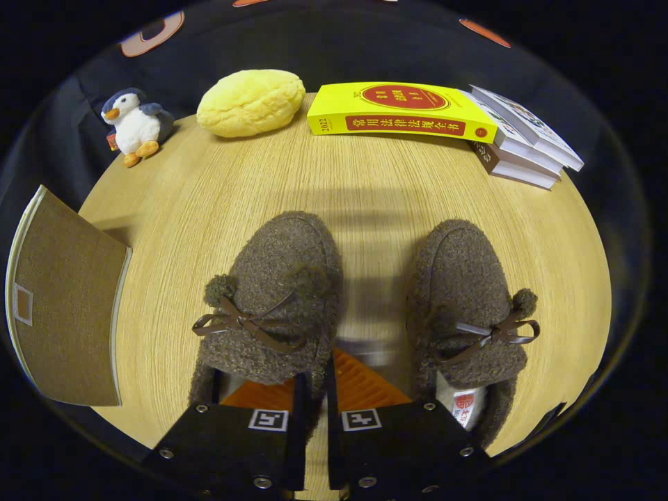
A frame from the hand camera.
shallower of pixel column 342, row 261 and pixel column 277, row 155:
Pixel column 342, row 261
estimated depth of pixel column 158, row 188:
0.268 meters
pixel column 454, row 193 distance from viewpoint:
0.228 meters
